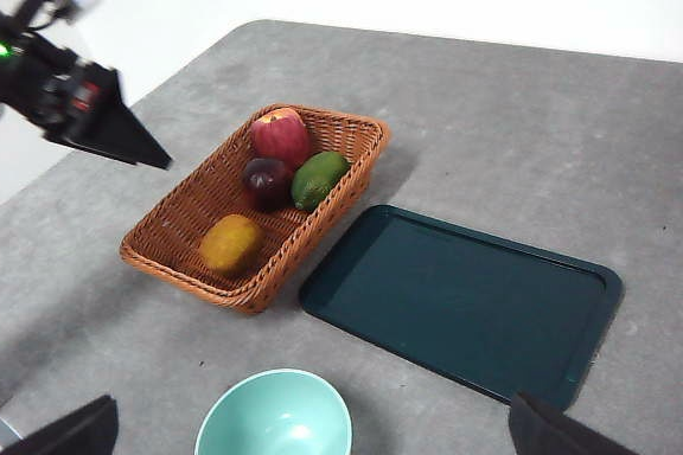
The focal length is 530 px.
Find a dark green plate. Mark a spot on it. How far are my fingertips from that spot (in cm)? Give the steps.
Where the fingertips would meet: pixel (317, 411), depth ≈ 12.3 cm
Dark green plate: pixel (458, 296), depth ≈ 49.9 cm
Ahead = object depth - fingertip depth = 49.9 - 12.3 = 37.6 cm
Right of the fingertips ≈ 13.4 cm
Down from the fingertips ≈ -1.7 cm
Total distance = √(ahead² + right² + down²) = √(37.6² + 13.4² + (-1.7)²) = 40.0 cm
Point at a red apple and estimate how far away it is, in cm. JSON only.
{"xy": [281, 135], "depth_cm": 61.8}
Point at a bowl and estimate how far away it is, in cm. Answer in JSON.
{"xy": [273, 448], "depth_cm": 43.9}
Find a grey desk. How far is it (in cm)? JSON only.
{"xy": [492, 117], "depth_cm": 66.3}
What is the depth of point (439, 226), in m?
0.557
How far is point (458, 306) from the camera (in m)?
0.492
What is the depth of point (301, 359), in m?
0.499
